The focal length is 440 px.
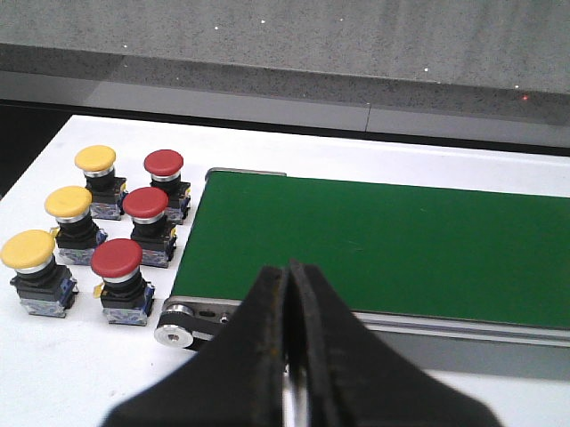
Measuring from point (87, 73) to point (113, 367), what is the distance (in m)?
0.396

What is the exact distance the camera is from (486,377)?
35.8cm

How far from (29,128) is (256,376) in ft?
2.336

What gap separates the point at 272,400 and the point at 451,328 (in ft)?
0.972

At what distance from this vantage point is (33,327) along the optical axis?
0.371 metres

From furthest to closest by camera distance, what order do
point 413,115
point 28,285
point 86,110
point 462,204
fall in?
point 86,110
point 413,115
point 462,204
point 28,285

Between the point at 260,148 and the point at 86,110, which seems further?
the point at 86,110

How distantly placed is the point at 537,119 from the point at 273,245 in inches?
16.20

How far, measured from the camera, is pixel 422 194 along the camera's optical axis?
0.420 metres

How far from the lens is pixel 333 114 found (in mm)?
588

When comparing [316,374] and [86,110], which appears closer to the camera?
[316,374]

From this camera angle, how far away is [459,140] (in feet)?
1.990

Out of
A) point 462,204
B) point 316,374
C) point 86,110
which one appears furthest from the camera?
point 86,110

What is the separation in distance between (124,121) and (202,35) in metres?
0.163

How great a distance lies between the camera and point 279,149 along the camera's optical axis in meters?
0.581

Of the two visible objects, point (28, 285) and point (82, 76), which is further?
point (82, 76)

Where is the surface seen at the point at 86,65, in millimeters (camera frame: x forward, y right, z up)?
(571, -258, 166)

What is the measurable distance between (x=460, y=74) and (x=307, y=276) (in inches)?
20.82

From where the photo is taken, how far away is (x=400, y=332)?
0.326 metres

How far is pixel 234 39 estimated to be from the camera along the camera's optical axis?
1.990 ft

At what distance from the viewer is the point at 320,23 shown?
2.200 feet

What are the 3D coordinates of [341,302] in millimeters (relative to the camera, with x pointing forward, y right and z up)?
(92, 12, -23)

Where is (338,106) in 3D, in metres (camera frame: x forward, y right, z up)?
(0.577, 0.070, 0.116)
